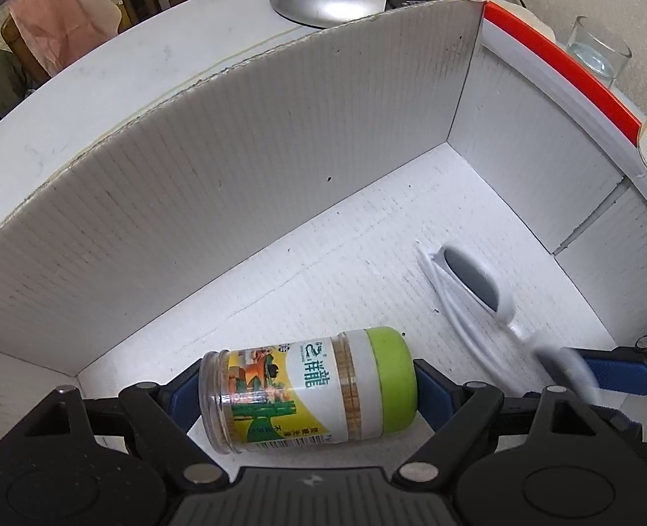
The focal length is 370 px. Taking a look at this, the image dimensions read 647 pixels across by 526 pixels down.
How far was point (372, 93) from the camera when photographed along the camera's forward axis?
0.150 m

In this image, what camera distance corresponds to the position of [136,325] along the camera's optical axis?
0.174 m

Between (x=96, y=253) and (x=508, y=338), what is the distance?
194 mm

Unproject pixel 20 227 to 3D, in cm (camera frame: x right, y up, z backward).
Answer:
(-9.8, 1.3, -9.0)

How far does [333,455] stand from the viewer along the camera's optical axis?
0.499 ft

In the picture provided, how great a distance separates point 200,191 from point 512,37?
155 mm

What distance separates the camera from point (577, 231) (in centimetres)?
16.4

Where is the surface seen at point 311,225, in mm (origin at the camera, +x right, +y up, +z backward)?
(-6, 21, -202)

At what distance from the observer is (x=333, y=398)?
118mm

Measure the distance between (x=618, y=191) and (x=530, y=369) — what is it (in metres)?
0.097

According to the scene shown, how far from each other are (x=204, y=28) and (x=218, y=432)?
358 millimetres

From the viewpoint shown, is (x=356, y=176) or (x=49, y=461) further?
(x=356, y=176)

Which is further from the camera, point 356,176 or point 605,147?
point 356,176

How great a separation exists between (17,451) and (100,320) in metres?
0.110

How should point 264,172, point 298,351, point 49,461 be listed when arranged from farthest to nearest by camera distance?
1. point 264,172
2. point 298,351
3. point 49,461

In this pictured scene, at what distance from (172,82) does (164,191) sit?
203 millimetres

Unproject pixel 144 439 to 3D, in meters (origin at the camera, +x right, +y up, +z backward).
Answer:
(-0.039, -0.038, -0.067)

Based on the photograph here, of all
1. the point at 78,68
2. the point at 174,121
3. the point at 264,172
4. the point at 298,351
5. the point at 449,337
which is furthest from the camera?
the point at 78,68

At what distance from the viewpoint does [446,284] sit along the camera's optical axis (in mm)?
183

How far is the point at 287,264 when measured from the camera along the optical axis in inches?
7.59

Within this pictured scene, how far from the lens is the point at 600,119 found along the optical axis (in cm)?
11.4

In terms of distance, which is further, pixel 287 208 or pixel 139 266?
pixel 287 208

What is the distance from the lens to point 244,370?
0.124 metres
